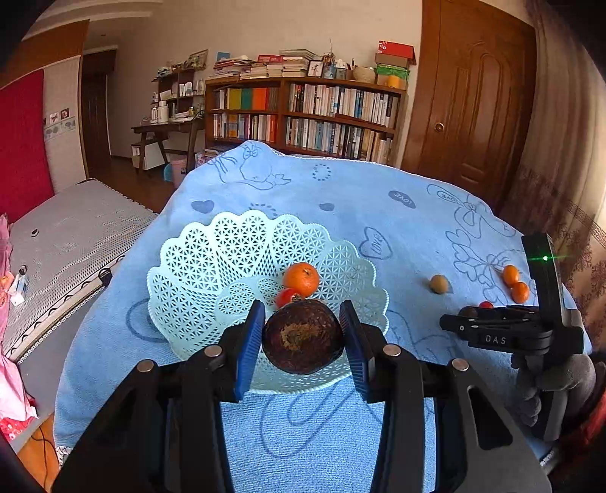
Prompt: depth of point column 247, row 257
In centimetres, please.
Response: 27 centimetres.

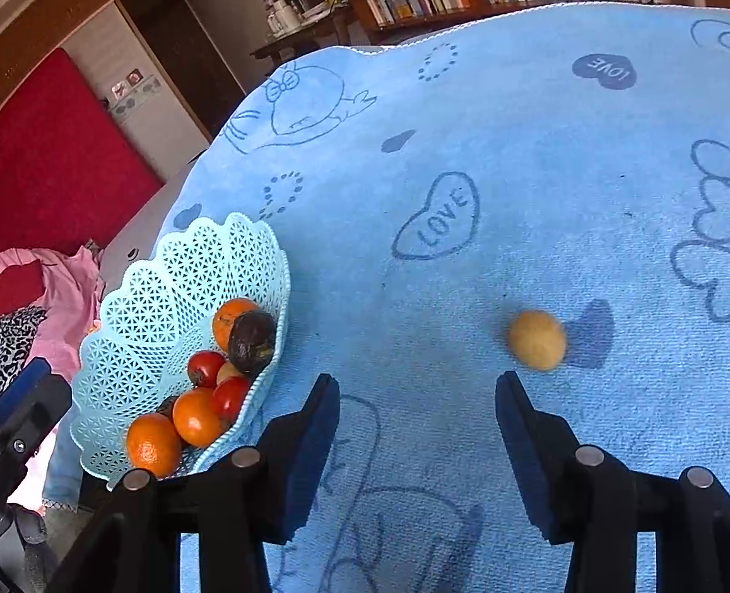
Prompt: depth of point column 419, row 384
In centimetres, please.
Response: 19 centimetres.

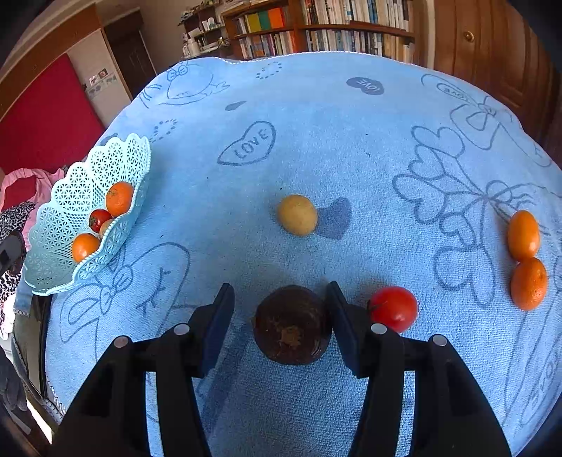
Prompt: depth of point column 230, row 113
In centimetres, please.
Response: 27 centimetres.

